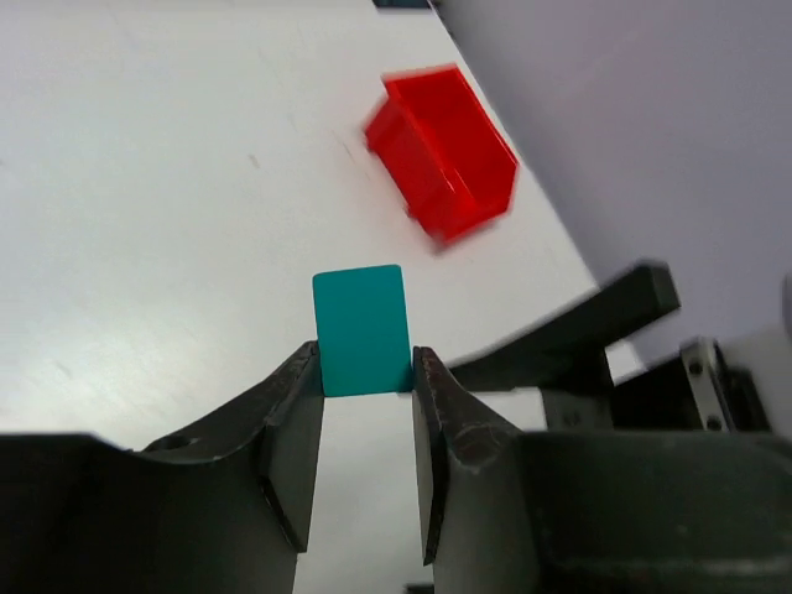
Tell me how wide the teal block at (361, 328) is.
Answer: 2.6 centimeters
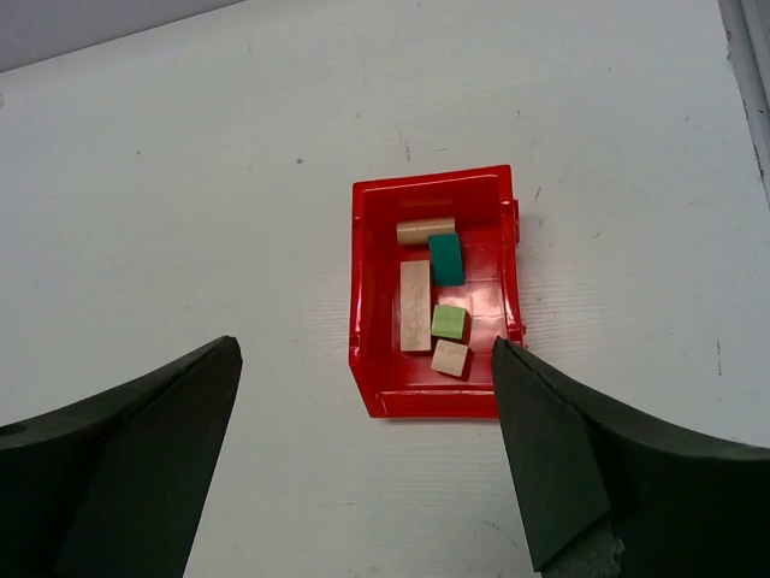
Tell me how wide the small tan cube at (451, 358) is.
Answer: 2.5 centimeters
